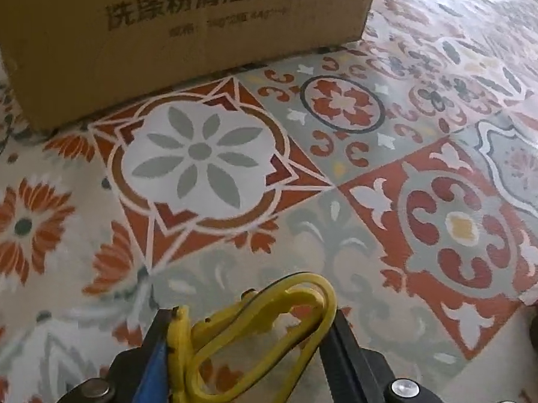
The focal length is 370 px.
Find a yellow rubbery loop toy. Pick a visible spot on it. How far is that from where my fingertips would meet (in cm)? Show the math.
Where the fingertips would meet: at (248, 322), depth ≈ 13.1 cm
Yellow rubbery loop toy: at (254, 315), depth ≈ 10.6 cm
Forward = object depth - fingertip depth = 10.6 - 13.1 = -2.5 cm
Right of the fingertips ≈ 0.2 cm
Down from the fingertips ≈ -0.9 cm
Distance = √(forward² + right² + down²) = √((-2.5)² + 0.2² + (-0.9)²) = 2.7 cm
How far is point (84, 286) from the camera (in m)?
0.134
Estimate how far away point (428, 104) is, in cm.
21.5
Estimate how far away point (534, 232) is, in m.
0.165
